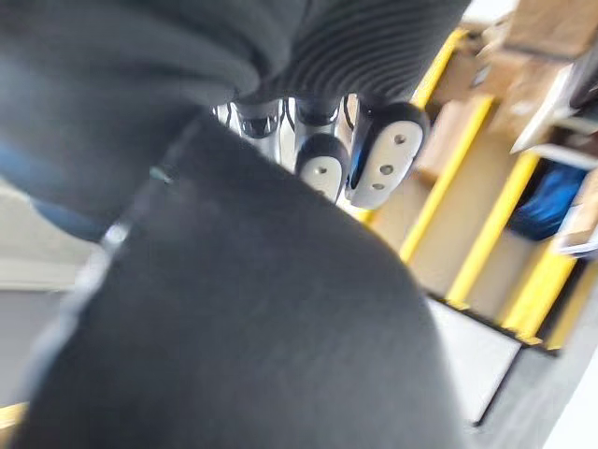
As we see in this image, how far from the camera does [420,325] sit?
0.191ft

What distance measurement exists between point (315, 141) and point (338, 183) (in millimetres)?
17

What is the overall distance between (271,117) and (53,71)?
0.214ft

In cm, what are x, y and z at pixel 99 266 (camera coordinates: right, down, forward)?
(-3.1, 0.5, 4.5)

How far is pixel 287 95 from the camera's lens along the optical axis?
6.9cm

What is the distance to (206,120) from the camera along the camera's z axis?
0.055 m

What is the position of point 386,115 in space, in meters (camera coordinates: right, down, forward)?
(0.025, -0.033, 0.075)

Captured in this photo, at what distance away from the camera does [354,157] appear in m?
0.091

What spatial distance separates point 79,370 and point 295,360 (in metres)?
0.031

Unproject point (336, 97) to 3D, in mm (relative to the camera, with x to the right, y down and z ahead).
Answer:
(11, -34, 67)

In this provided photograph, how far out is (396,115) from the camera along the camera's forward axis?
0.074m

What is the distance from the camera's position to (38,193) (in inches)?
2.05

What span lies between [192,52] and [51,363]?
50 mm

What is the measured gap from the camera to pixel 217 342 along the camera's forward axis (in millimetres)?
44

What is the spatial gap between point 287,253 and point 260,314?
0.042 feet

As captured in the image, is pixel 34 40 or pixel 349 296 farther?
pixel 349 296

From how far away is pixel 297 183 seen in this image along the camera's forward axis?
6.1 cm

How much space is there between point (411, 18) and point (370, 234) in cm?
4.2

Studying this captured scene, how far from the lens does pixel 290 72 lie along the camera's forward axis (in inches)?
2.40
